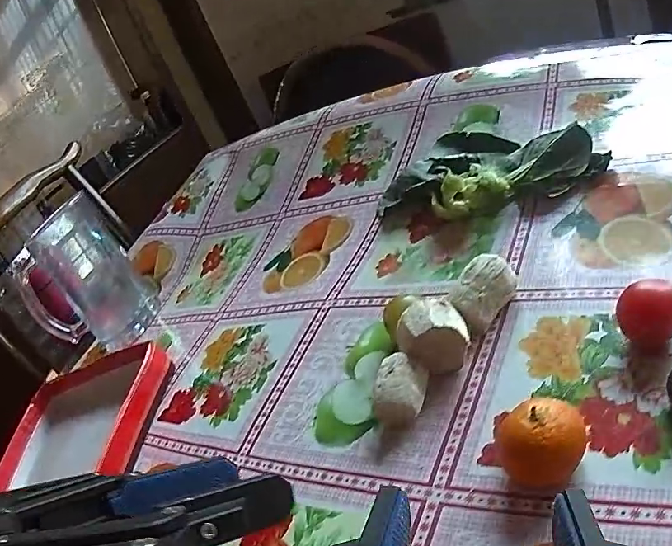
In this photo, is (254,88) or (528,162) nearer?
(528,162)

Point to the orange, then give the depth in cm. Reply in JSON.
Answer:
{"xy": [541, 443], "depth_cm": 16.0}

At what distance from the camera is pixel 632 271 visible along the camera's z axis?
0.775 feet

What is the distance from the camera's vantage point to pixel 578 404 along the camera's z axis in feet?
0.632

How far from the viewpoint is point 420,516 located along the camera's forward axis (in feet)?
0.617

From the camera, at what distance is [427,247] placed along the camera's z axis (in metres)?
0.344

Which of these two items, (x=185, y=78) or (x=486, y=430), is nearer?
(x=486, y=430)

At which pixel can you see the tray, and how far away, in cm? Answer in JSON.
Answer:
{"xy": [153, 397], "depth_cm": 35.7}

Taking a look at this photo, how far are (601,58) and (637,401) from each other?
361mm

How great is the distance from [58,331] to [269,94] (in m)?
1.698

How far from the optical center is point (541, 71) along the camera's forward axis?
0.424 m

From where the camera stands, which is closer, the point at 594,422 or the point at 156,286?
the point at 594,422

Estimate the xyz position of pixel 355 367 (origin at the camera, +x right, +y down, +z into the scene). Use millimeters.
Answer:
(11, 53, 284)

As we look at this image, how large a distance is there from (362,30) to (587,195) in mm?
1600

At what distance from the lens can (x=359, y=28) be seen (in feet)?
5.490

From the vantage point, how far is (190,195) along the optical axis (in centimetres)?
61.0

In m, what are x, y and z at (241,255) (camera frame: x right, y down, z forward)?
(-0.093, -0.019, 0.491)

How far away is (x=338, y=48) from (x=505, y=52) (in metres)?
0.602

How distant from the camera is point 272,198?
524 mm
